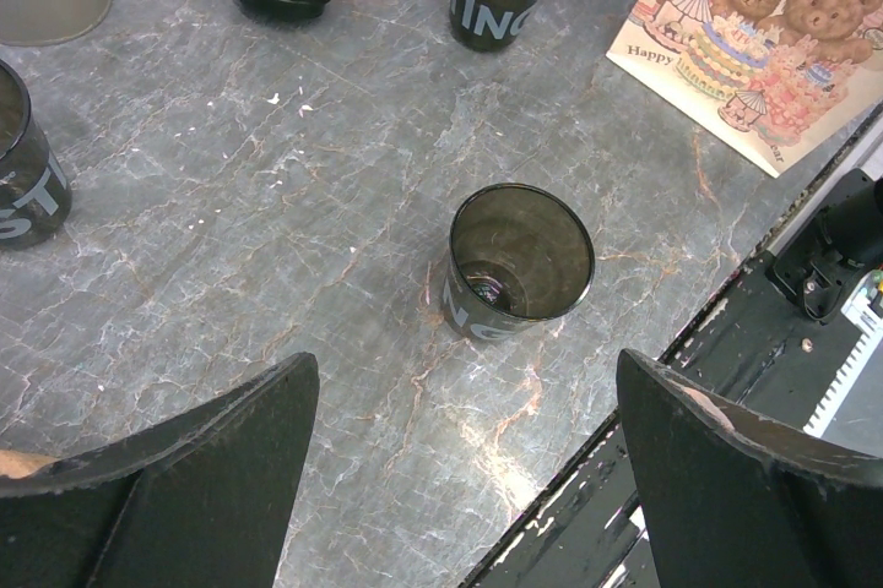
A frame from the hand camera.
Q: What distance along the pointing axis separates the jaws from the black cup at (x=6, y=195)? Spell it out.
A: Fourteen centimetres.
Q: what's the side-to-side gap from the fingers to the black cup at (x=6, y=195)
Spell it out.
A: Left by twenty-four centimetres.
